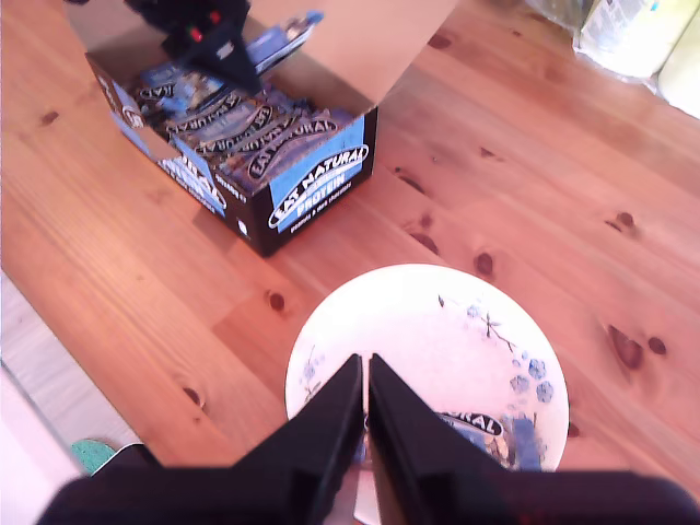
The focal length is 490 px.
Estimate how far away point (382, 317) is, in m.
0.395
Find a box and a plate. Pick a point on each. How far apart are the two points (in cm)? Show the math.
Box: pixel (358, 51), depth ≈ 42.7 cm
Plate: pixel (457, 339), depth ≈ 38.9 cm
Gap in the image plane ≈ 25.4 cm
Depth gap = 42.7 - 38.9 = 3.8 cm
Distance = √(gap in the image plane² + depth gap²) = √(25.4² + 3.8²) = 25.7 cm
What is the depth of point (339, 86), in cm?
43.1
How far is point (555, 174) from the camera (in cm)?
50.0
